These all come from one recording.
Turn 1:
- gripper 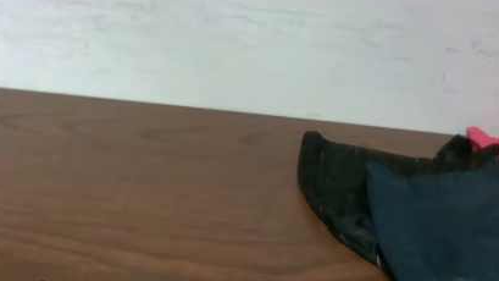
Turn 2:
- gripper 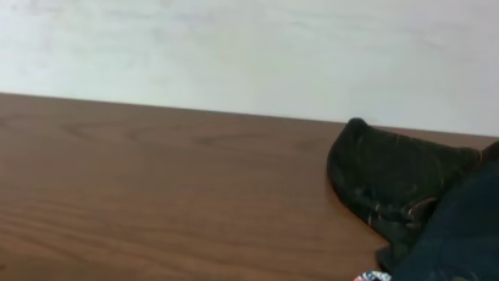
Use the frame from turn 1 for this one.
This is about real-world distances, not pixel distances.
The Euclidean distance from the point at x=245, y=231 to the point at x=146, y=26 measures 33.9 centimetres.
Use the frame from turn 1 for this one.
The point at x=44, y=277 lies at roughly 29.8 centimetres from the camera.
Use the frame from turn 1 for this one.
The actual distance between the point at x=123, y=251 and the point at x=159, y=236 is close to 3.4 centimetres.
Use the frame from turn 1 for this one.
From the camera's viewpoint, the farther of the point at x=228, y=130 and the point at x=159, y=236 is the point at x=228, y=130.
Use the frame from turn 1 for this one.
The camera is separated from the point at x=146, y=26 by 56.1 centimetres.
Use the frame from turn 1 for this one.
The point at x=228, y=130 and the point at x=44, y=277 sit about 31.7 centimetres from each other.
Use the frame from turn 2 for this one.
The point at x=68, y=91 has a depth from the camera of 64.6 centimetres.
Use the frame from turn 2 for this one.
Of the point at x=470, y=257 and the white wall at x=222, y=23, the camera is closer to the point at x=470, y=257.
